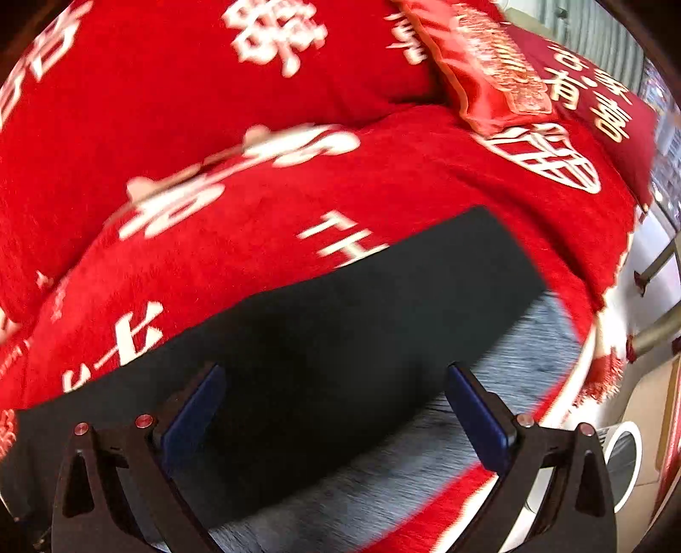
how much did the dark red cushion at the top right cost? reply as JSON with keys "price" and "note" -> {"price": null, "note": "can't tell the price from a photo"}
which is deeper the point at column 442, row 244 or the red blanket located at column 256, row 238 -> The red blanket located at column 256, row 238.
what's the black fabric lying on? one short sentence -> The black fabric is lying on a red cover with pale characters on it.
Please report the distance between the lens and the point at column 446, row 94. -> 38.6 centimeters.
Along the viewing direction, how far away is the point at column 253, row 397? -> 12.6 centimeters.
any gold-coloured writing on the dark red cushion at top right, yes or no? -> Yes, pale gold characters.
